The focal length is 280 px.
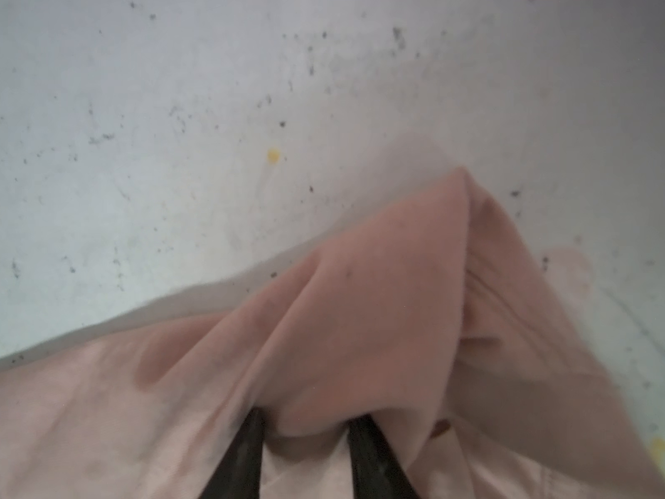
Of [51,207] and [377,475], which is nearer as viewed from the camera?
[377,475]

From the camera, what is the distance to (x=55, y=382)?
99mm

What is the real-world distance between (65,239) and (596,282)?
0.175 m

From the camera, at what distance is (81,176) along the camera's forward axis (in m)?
0.093

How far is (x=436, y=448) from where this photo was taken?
8.5 cm

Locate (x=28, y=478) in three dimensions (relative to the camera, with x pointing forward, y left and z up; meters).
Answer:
(0.102, 0.129, -0.091)

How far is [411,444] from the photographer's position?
0.269ft

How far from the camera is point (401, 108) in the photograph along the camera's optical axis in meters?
0.083

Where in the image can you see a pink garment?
(368, 311)

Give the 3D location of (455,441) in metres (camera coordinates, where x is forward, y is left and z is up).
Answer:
(0.085, -0.036, -0.054)

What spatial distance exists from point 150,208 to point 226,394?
66mm

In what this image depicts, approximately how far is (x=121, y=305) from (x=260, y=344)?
5.9 centimetres

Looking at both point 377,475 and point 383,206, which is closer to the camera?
point 377,475

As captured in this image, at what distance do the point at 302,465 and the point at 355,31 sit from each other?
0.125 metres

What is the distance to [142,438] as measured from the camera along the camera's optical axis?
0.094 metres

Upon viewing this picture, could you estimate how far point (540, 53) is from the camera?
0.260 feet

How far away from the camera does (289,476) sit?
0.293ft
